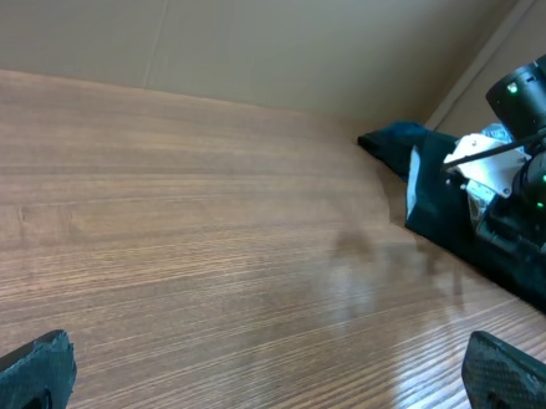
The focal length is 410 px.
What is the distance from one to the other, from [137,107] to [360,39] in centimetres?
44.6

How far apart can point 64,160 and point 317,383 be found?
1.062 ft

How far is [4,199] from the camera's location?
339 millimetres

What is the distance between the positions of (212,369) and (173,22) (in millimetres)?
490

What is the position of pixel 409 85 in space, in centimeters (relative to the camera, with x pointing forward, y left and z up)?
(92.6, -31.4, 27.4)

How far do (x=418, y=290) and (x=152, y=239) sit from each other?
30.0 centimetres

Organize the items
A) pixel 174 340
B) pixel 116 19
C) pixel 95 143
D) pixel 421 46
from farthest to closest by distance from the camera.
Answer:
pixel 421 46 → pixel 116 19 → pixel 95 143 → pixel 174 340

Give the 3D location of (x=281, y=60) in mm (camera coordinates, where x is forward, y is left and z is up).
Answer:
(712, -15, 253)

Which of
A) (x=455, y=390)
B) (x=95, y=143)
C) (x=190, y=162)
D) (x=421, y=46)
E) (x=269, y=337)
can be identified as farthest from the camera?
(x=421, y=46)

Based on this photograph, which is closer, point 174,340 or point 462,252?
point 174,340

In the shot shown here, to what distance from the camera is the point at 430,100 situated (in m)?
1.01

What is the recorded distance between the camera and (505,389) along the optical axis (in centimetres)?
7.8

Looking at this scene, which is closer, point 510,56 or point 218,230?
point 218,230

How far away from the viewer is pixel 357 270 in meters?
0.45

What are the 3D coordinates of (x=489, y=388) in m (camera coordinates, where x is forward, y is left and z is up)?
(0.084, -0.046, -0.039)

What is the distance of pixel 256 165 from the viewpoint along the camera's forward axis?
1.826ft

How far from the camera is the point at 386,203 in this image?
61.9cm

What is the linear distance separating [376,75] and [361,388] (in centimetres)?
69.6

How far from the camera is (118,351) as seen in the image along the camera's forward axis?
0.27m

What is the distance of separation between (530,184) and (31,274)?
1.453ft

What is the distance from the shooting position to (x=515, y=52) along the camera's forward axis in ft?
2.97

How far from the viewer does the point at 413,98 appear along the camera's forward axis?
0.97 metres

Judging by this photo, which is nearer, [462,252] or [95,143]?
[95,143]
